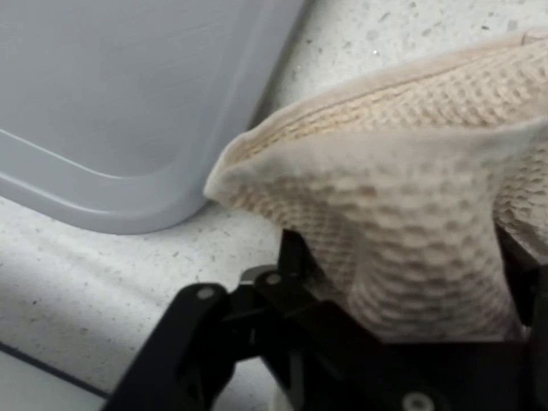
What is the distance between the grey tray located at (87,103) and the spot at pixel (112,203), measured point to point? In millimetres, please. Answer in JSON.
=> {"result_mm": 42}
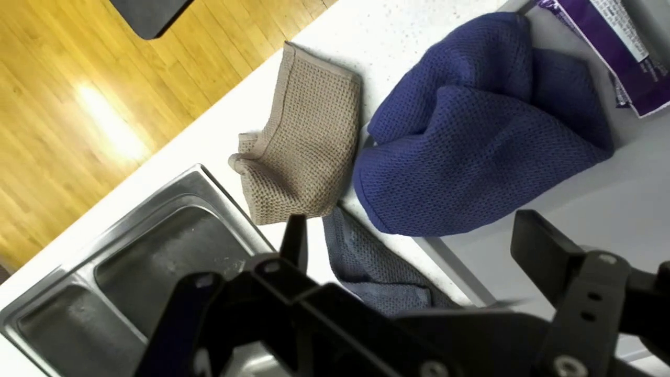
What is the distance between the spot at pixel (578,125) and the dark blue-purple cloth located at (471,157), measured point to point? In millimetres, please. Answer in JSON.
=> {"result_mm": 106}
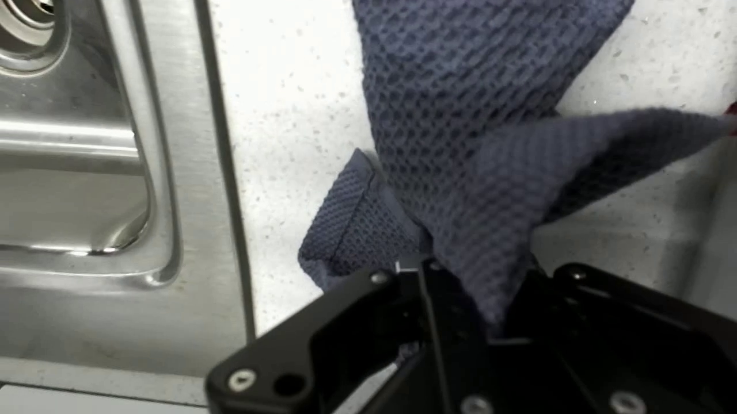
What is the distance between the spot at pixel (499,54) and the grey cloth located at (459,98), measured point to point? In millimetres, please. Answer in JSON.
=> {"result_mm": 16}
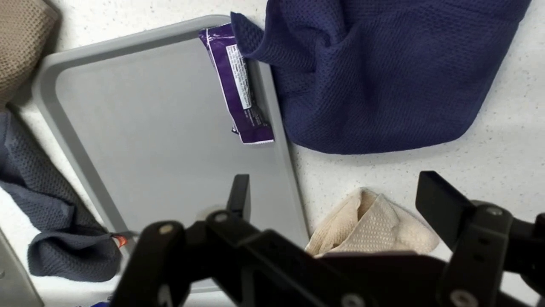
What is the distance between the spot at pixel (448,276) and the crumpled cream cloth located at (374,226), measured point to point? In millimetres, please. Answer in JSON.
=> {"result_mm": 349}
